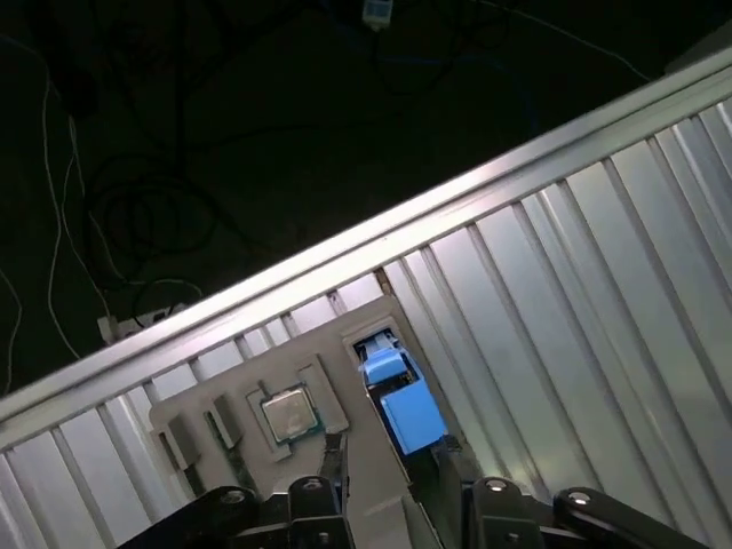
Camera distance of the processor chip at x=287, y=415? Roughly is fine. It's about 13 inches away.
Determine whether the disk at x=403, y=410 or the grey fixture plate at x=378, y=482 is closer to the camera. I'd say the disk.
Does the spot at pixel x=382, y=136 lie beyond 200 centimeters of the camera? No
